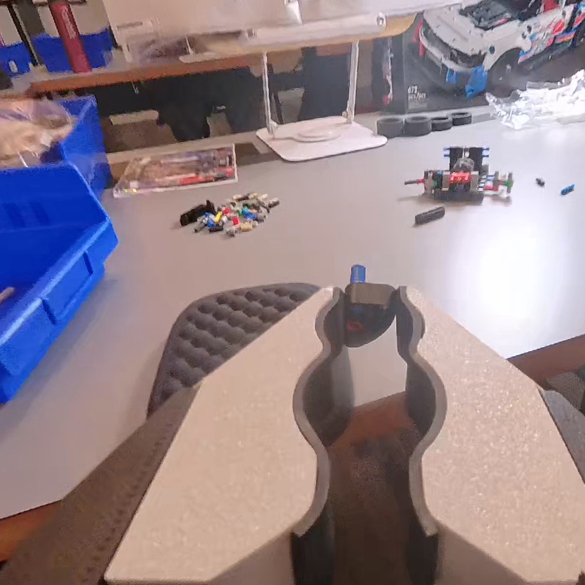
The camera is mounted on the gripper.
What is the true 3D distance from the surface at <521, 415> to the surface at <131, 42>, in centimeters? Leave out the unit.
75.7
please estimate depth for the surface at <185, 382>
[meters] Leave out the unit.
0.334
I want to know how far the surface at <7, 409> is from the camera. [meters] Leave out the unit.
0.370
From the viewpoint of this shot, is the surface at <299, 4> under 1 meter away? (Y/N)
Y.
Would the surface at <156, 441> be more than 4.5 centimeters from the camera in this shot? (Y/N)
Y.
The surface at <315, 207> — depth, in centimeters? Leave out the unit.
62.0
